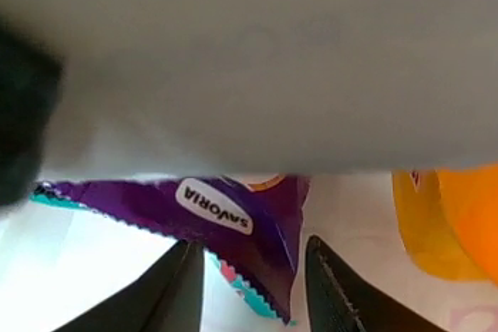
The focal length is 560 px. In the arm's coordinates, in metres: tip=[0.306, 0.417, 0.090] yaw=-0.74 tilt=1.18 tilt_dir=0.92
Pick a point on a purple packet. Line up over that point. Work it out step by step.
Purple packet: pixel (216, 211)
Going straight down, the gripper lands at: (250, 237)
Offset right in the picture ≈ -0.004 m
Offset up in the picture ≈ 0.003 m
Picture right, in the arm's axes = (cos(yaw), sin(yaw)) = (cos(-0.74), sin(-0.74)) = (0.738, -0.674)
Picture up, in the arm's axes = (-sin(yaw), cos(yaw)) = (0.674, 0.738)
Move = offset right · picture right + offset up · picture up = -0.004 · (0.738, -0.674) + 0.003 · (0.674, 0.738) = (-0.001, 0.005) m
Goal = tip + move = (0.306, 0.417) + (-0.001, 0.005) = (0.305, 0.422) m
Length of the move = √((-0.001)² + 0.005²) = 0.005 m
Lined up before moving (within 0.02 m)? 0.005 < 0.02, so yes
